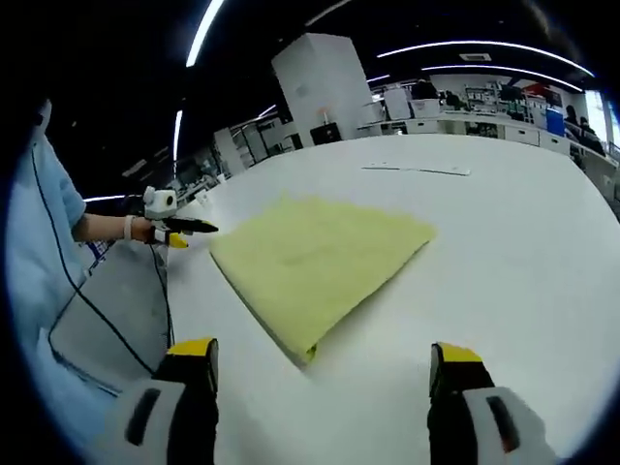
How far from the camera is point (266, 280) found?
24.5cm

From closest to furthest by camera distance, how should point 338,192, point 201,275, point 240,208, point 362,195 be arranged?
point 201,275 → point 362,195 → point 338,192 → point 240,208

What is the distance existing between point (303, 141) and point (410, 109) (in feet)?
6.010

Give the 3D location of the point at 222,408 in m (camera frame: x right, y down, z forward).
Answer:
(-0.083, 0.136, 0.116)

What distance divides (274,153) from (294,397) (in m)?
5.959

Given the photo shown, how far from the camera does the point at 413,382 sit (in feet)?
0.343

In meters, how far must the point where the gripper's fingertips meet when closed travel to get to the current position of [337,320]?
0.039

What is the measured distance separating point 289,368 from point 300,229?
0.740ft

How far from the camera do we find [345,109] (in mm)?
2414

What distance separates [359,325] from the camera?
0.158m

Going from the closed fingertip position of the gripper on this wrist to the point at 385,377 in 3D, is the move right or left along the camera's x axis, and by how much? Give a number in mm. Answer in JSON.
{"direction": "right", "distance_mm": 33}

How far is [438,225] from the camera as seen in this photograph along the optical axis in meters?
0.232

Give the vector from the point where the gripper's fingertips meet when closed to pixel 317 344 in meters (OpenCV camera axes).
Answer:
(-0.014, 0.025, 0.028)

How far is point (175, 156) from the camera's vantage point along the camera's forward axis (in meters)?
4.147

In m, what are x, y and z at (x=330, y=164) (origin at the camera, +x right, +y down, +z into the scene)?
(0.035, -0.297, 0.692)

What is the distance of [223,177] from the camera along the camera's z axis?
1570mm

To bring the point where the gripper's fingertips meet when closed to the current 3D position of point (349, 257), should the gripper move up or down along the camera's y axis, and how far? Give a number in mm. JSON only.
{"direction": "up", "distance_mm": 43}

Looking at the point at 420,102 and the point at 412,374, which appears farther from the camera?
the point at 420,102

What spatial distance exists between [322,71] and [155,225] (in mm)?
2925

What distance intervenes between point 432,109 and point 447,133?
0.405 metres

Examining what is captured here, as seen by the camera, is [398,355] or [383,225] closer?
[398,355]

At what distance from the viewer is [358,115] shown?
2391 millimetres

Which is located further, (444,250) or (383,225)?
(383,225)

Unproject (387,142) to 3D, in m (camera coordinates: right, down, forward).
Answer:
(0.296, -0.467, 0.799)

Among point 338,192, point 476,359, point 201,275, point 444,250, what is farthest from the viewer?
point 338,192

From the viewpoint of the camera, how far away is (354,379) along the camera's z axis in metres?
0.121

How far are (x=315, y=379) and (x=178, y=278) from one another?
13.87 inches
